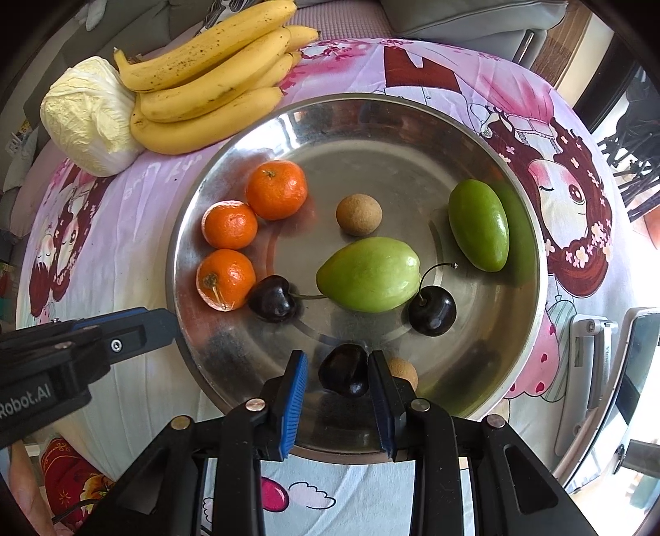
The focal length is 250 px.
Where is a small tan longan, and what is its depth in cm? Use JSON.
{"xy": [359, 215], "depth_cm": 14.5}
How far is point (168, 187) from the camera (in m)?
0.196
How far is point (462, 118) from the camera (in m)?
0.173
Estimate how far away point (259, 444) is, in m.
0.064
